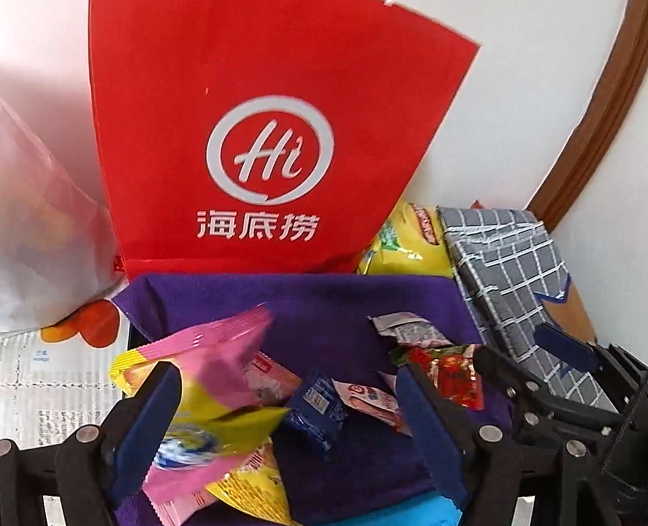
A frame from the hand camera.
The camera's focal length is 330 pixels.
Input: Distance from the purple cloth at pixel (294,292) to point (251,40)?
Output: About 8.5 inches
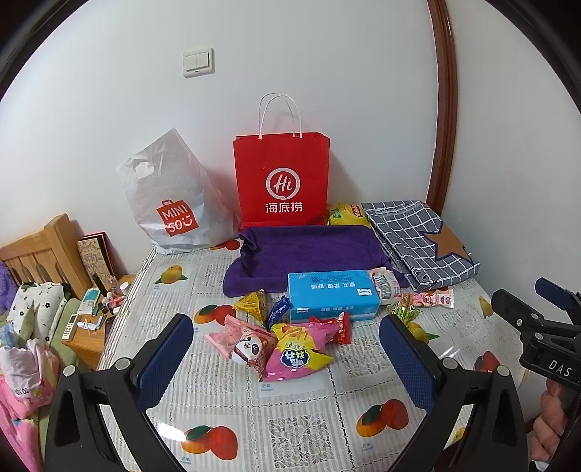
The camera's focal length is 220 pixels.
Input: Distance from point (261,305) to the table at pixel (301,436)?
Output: About 8.6 inches
